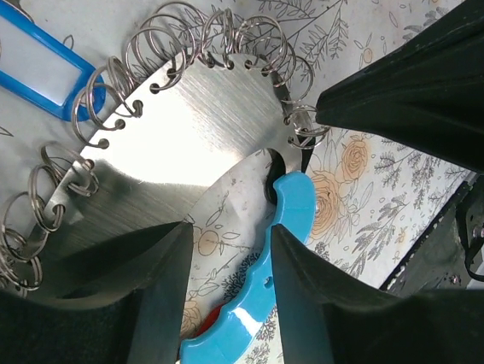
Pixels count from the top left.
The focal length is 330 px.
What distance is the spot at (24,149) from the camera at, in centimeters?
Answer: Roughly 11.0 cm from the viewpoint.
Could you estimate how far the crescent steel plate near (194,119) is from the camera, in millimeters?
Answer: 141 mm from the camera.
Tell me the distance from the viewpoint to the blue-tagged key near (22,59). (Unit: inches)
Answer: Roughly 4.1 in from the viewpoint.
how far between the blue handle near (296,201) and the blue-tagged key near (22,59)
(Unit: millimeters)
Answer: 130 mm
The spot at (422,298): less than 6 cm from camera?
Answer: Yes
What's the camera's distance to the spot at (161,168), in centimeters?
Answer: About 13.9 cm from the camera.
